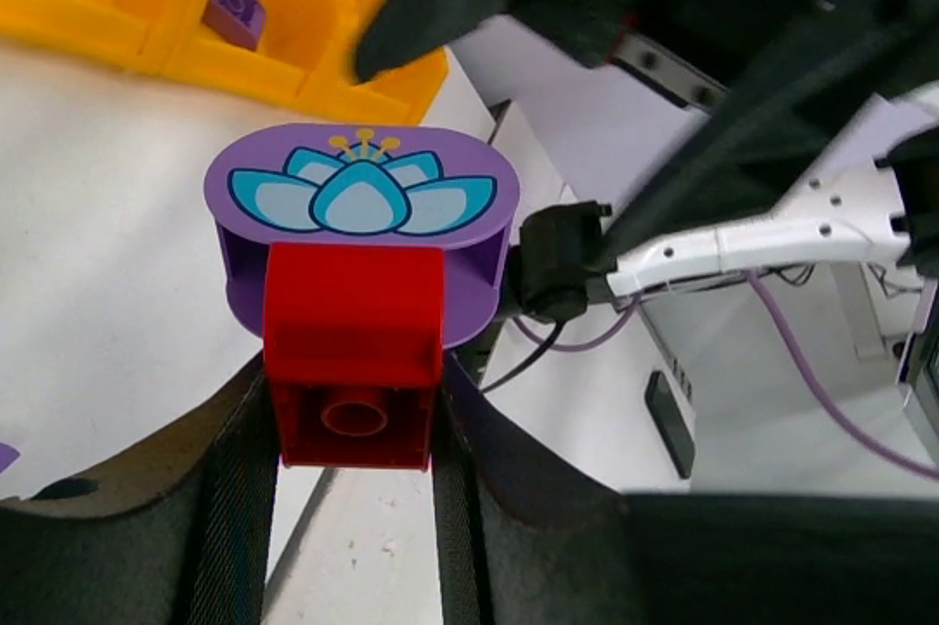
**Question:** From the camera, how far is the red lego (millimeters)? Reply in plain English.
**Answer:** The camera depth at the red lego is 116 millimeters.

**Question:** Planning a pinch grasp: is the red lego narrower than the 20 millimeters finger gap?
**Answer:** no

**Question:** how far away is the purple brick near (234, 14) from the camera in this shot
(Unit: millimeters) Reply in plain English.
**Answer:** The camera depth at the purple brick near (234, 14) is 463 millimeters.

**Question:** What's the straight distance from the red lego near (354, 314) over to the purple brick near (234, 14) (millimeters)? Reply in plain English.
**Answer:** The direct distance between the red lego near (354, 314) and the purple brick near (234, 14) works out to 406 millimeters.

